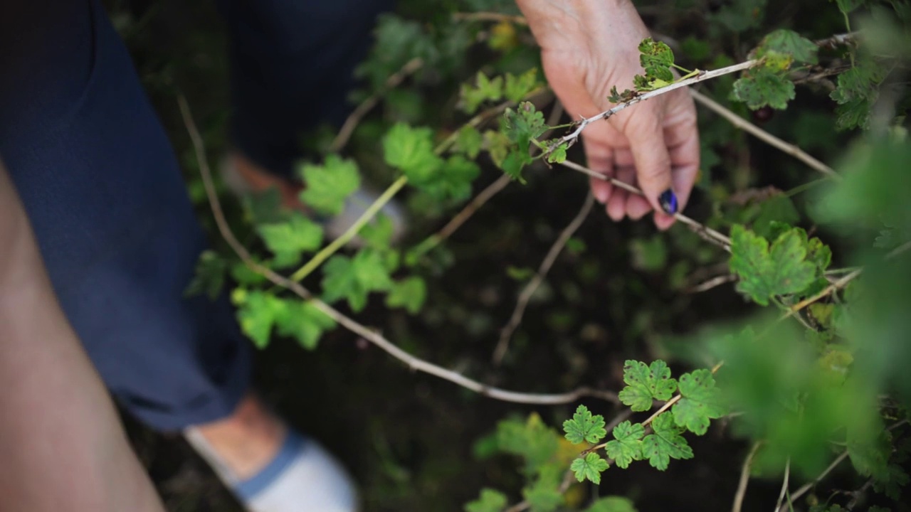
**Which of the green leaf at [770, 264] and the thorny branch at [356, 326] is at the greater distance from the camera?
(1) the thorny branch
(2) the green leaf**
(1) the thorny branch

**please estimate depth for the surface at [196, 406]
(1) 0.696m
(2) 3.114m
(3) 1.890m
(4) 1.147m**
(1) 0.696m

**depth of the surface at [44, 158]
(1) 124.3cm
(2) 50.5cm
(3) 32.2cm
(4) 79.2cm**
(2) 50.5cm

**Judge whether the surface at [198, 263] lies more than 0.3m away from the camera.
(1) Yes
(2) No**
(1) Yes

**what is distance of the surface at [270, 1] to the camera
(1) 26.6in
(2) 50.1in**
(1) 26.6in

